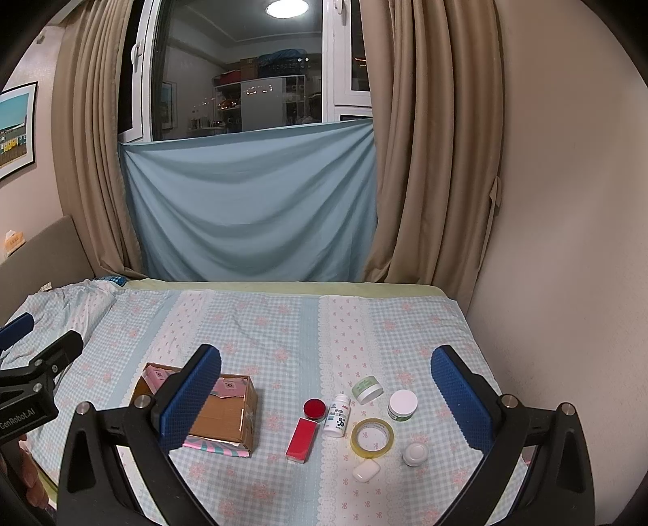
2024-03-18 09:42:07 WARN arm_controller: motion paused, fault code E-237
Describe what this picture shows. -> Open gripper jaws with blue pads reach over a bed with a patterned cover, where a cardboard box and several small containers lie in front of a curtained window.
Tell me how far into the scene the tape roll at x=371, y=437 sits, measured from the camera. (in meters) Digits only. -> 0.458
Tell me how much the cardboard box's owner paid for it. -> Can't tell from the photo.
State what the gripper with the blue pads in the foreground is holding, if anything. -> Its jaws are open and it isn't holding anything.
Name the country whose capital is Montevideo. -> Montevideo is the capital of Uruguay.
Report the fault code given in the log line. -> E-237
